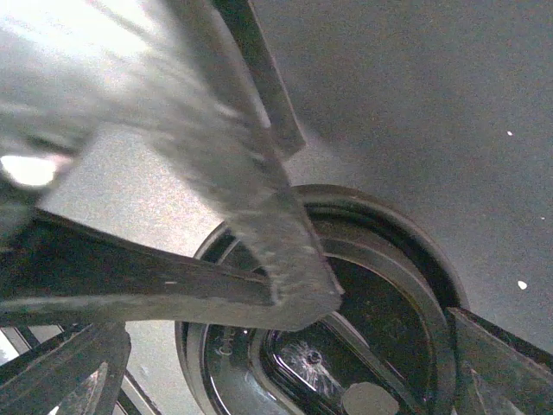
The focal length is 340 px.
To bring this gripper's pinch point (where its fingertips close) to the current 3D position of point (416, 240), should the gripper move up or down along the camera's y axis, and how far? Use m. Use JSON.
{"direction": "up", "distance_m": 0.024}

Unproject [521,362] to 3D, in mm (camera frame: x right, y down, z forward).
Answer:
(47, 29, 64)

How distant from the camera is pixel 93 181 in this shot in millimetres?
212

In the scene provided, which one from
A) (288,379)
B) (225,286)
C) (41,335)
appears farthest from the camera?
(41,335)

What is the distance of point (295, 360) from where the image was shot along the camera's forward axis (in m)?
0.094

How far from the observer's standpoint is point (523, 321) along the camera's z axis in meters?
0.179

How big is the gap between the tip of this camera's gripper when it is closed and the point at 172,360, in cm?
15.2

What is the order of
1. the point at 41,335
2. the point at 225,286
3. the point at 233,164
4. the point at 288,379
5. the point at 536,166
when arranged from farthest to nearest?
the point at 41,335 > the point at 536,166 > the point at 288,379 > the point at 225,286 > the point at 233,164

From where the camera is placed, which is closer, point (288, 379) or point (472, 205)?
point (288, 379)

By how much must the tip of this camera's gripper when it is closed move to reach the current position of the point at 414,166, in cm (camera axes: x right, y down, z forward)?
(7.3, -5.6, 8.5)

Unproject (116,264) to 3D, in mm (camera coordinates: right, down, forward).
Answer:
(-28, 10, 61)

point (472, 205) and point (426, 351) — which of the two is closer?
point (426, 351)

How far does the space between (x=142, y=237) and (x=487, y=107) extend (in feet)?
0.680

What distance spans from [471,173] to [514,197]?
0.082 ft

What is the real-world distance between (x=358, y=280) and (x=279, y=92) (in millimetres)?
75

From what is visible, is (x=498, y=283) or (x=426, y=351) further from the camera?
(x=498, y=283)

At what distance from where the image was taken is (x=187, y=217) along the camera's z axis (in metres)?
0.203

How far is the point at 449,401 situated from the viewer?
85 millimetres

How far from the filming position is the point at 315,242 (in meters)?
0.063

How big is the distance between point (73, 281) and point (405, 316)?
3.00 inches

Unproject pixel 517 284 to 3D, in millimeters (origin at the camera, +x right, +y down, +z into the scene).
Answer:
(130, 40, 177)

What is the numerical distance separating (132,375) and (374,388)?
18.8 centimetres

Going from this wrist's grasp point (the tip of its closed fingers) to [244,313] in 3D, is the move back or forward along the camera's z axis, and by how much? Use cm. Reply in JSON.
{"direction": "back", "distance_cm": 2.5}

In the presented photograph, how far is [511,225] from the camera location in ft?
0.574

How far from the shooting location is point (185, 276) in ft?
0.215

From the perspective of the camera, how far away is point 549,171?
6.67 inches

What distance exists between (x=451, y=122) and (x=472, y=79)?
0.92 inches
